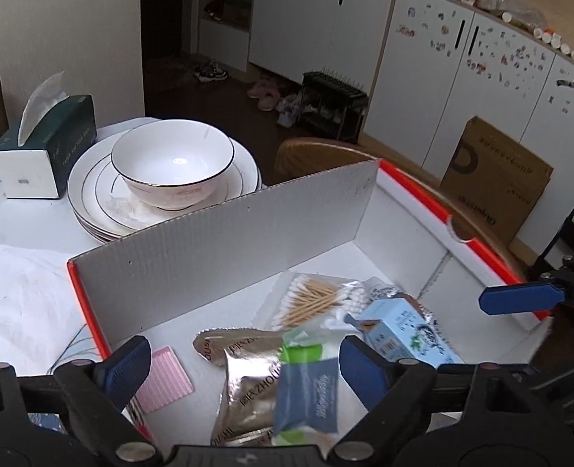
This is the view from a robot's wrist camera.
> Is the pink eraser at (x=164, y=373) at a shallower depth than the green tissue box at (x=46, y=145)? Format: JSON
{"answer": true}
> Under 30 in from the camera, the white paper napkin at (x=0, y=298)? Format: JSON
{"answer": true}
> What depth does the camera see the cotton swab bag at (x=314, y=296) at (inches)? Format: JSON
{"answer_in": 11.9}
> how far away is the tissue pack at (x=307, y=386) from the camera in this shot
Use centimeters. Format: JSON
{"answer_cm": 20.2}
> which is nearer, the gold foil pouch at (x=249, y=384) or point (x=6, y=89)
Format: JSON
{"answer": "gold foil pouch at (x=249, y=384)"}
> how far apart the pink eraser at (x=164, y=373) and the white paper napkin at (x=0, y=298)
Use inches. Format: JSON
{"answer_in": 7.2}
